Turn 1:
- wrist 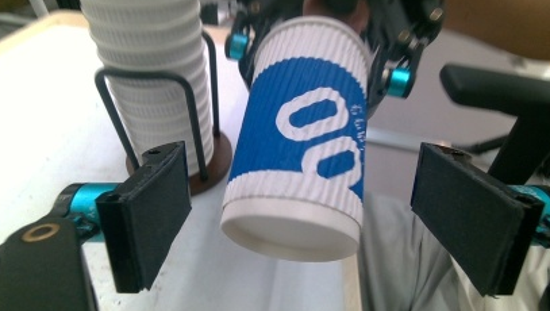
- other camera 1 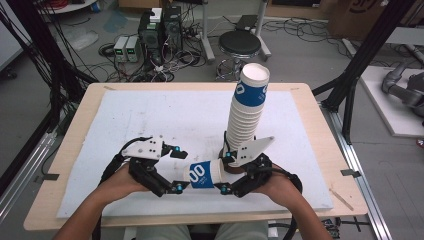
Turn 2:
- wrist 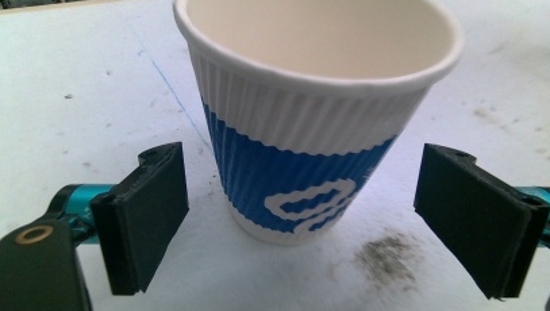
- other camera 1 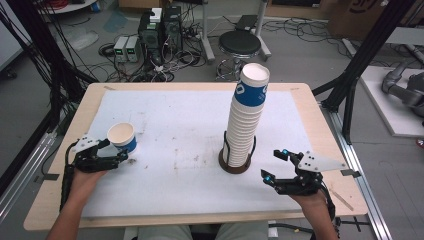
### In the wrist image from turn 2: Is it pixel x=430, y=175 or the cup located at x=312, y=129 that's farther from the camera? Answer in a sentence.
Of pixel x=430, y=175 and the cup located at x=312, y=129, the one with the larger depth is pixel x=430, y=175.

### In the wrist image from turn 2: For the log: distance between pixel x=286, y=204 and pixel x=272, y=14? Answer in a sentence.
Measured in 3D, the distance from pixel x=286, y=204 to pixel x=272, y=14 is 65 millimeters.

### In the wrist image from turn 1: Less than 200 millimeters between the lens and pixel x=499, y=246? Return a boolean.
true

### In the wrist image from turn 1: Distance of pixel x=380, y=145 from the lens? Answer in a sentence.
As far as I can tell, pixel x=380, y=145 is 1293 millimeters from the camera.

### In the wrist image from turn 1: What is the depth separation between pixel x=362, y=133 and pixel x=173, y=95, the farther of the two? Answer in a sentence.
The depth gap between pixel x=362, y=133 and the farther pixel x=173, y=95 is 103 millimeters.

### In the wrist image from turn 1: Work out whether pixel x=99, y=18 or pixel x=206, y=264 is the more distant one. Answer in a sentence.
Of pixel x=99, y=18 and pixel x=206, y=264, the more distant from the viewpoint is pixel x=206, y=264.

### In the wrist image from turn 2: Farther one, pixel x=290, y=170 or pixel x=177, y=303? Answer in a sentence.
Ranking pixel x=290, y=170 and pixel x=177, y=303 by depth, the farther comes out as pixel x=177, y=303.

